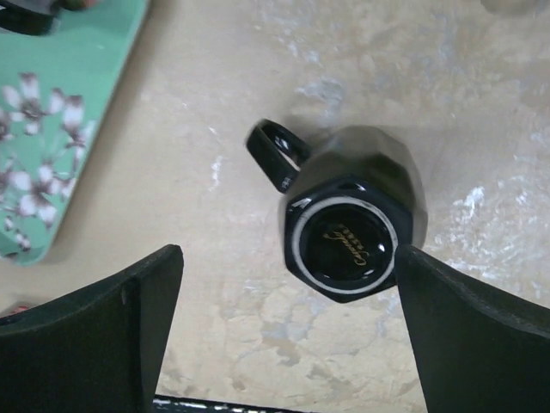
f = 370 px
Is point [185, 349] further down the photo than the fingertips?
Yes.

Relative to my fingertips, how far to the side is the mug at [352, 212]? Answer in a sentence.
The lateral move that lines the hand up with the mug at [352, 212] is 2.8 cm right.

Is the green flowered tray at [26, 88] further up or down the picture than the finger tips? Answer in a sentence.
The green flowered tray at [26, 88] is further up in the picture.

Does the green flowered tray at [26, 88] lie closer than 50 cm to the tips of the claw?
Yes.

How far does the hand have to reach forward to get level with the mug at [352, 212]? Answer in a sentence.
In the pointing direction, the distance still to close between the jaws and the mug at [352, 212] is 1.9 cm.

